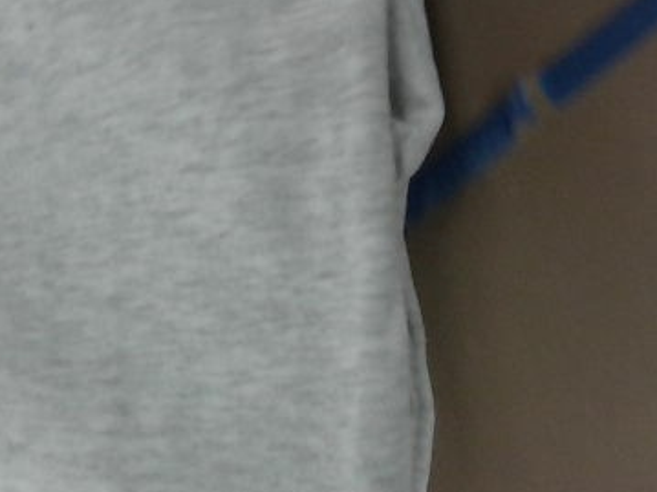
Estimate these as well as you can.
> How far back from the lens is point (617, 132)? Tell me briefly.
In this image, the depth of point (617, 132) is roughly 200 mm.
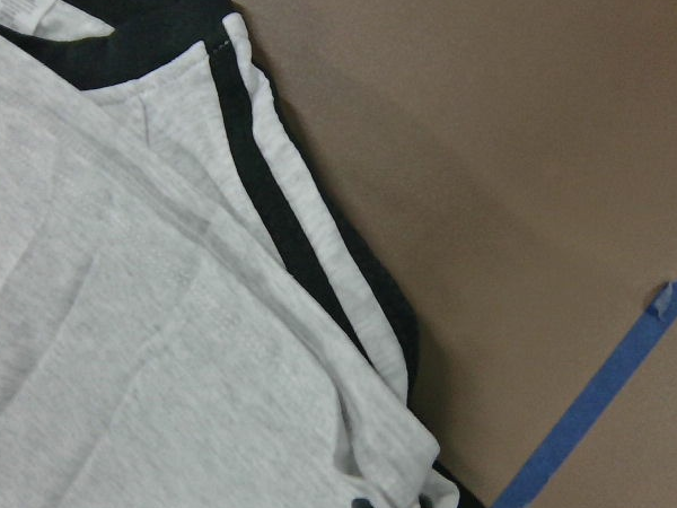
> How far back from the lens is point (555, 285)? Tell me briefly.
In this image, the depth of point (555, 285) is roughly 185 mm.
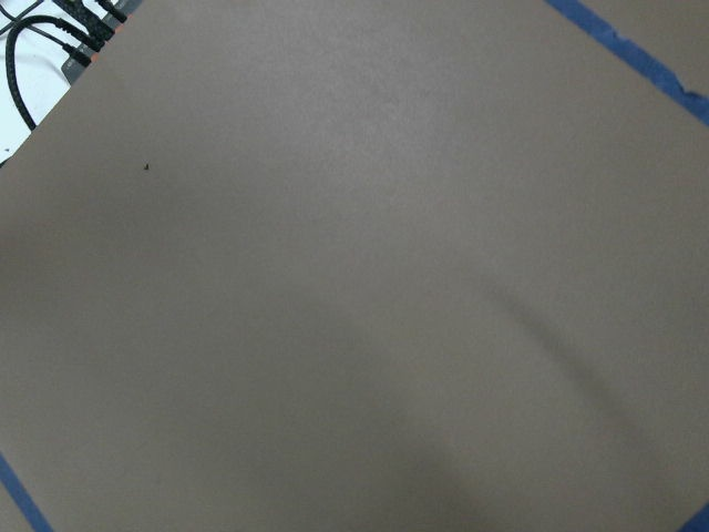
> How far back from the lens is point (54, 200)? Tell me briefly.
In this image, the depth of point (54, 200) is roughly 314 mm.
